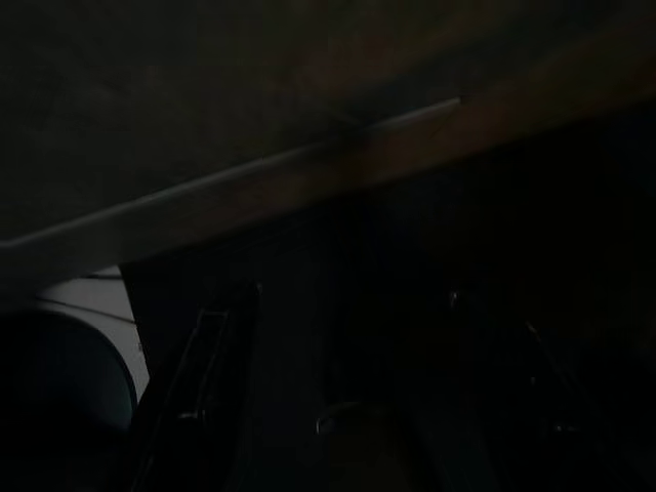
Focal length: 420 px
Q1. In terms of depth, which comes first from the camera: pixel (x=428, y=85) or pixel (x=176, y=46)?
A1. pixel (x=176, y=46)

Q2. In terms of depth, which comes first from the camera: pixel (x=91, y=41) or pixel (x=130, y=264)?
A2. pixel (x=91, y=41)

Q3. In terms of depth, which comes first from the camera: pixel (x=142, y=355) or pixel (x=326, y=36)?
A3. pixel (x=326, y=36)

